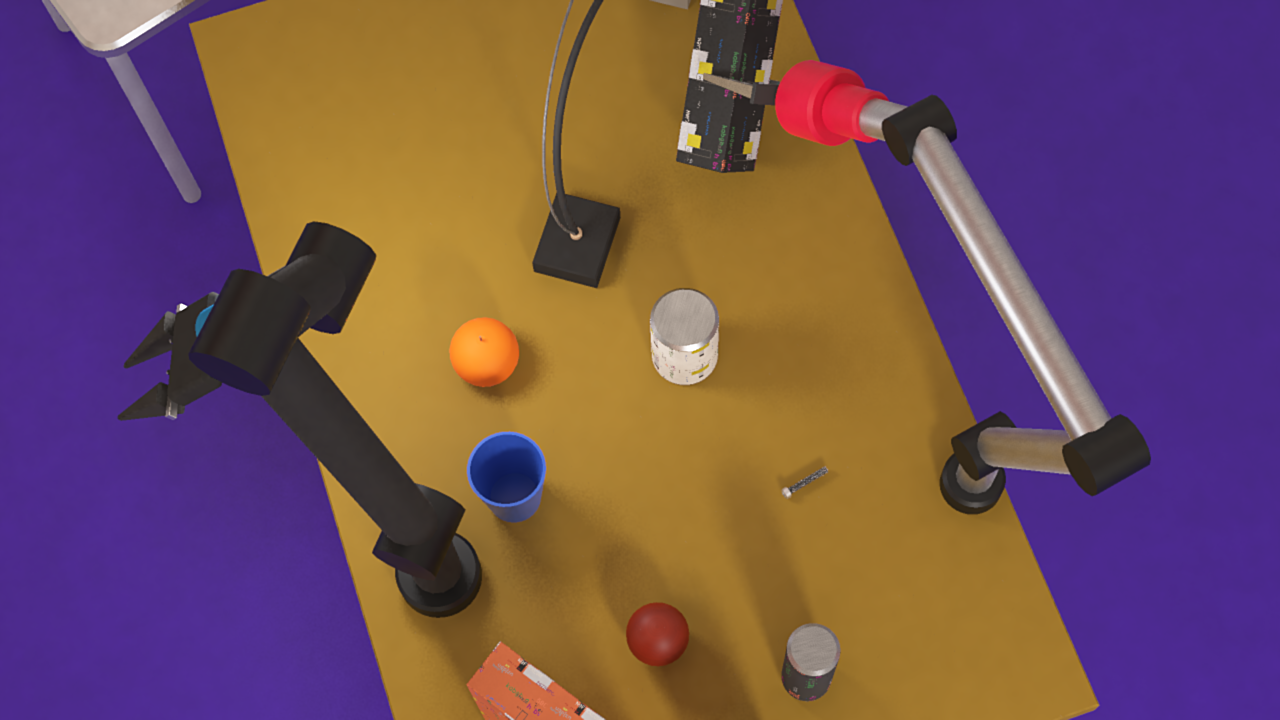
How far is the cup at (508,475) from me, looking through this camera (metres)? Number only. 2.10
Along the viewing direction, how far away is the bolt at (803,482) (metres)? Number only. 2.08
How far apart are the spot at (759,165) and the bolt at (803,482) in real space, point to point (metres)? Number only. 0.39
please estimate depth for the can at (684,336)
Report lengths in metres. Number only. 2.04
